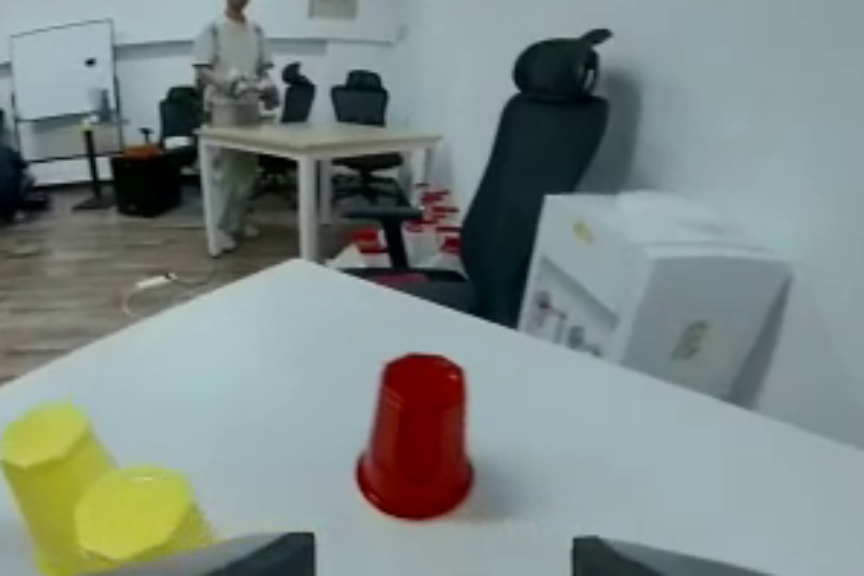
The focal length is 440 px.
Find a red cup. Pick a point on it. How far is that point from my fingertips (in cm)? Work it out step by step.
Where the fingertips would meet: at (414, 527), depth ≈ 10.7 cm
Red cup: at (417, 466), depth ≈ 22.8 cm
Ahead = object depth − fingertip depth = 22.8 − 10.7 = 12.1 cm
Right of the fingertips ≈ -0.6 cm
Down from the fingertips ≈ 2.5 cm
Straight-line distance = √(ahead² + right² + down²) = √(12.1² + (-0.6)² + 2.5²) = 12.4 cm
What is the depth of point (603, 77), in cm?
100.8
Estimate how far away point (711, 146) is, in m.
0.707
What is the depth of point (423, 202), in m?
2.093
